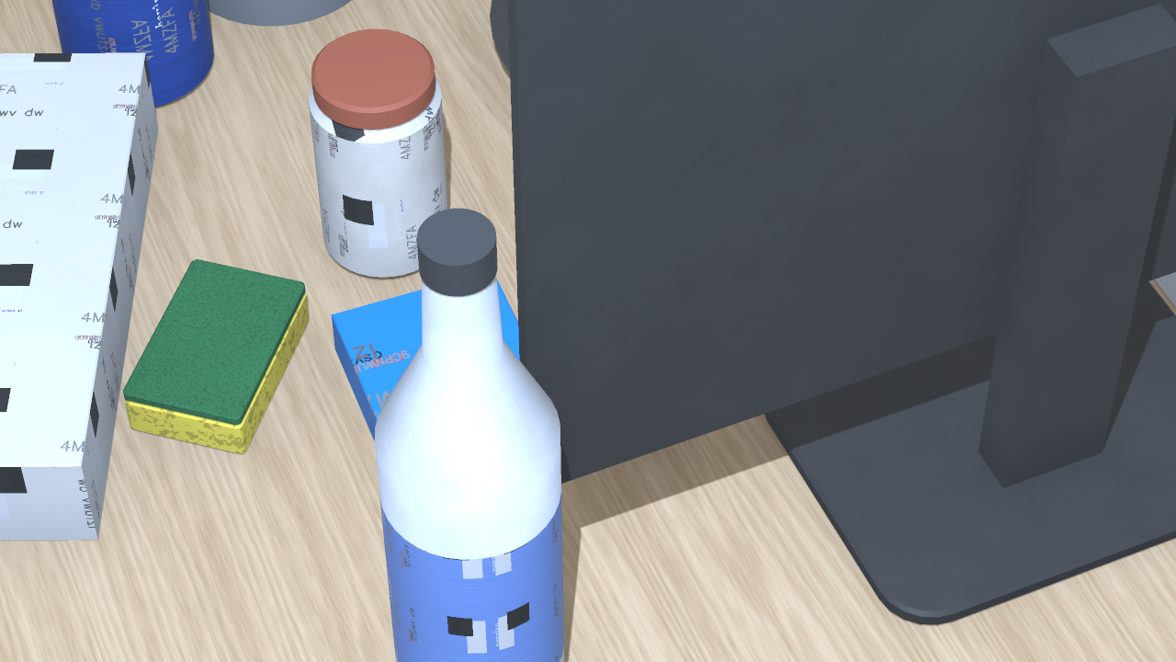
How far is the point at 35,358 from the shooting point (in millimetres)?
1305

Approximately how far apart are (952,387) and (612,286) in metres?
0.291

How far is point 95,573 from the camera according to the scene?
1.291 metres

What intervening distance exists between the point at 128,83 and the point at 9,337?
7.23 inches

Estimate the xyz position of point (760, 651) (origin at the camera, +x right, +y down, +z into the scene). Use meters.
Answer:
(0.080, 0.149, 1.260)

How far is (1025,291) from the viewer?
1219 mm

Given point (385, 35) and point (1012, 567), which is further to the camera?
point (385, 35)

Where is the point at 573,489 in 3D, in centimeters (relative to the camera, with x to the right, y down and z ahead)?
(-0.7, 7.7, 132.4)

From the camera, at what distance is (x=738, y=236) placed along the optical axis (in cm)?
113.4

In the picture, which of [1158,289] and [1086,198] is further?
[1158,289]

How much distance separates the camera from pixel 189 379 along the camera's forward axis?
1.333 meters

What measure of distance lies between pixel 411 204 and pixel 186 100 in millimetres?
198

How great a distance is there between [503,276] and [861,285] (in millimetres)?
278

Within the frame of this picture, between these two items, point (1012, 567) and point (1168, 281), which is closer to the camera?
point (1012, 567)

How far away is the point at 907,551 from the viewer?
50.61 inches

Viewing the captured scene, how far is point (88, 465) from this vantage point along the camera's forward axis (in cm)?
128.0

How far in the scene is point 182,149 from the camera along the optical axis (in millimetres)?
1482
